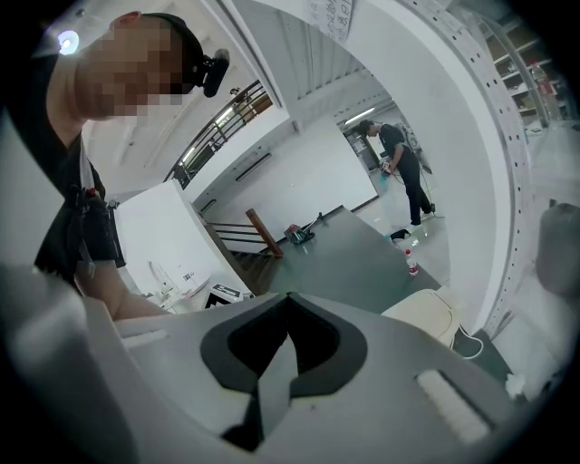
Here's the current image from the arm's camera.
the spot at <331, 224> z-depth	308 centimetres.
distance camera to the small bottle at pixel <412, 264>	76 centimetres.
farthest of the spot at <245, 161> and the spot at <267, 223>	The spot at <267, 223>.
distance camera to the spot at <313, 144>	342 centimetres.
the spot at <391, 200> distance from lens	299 centimetres.
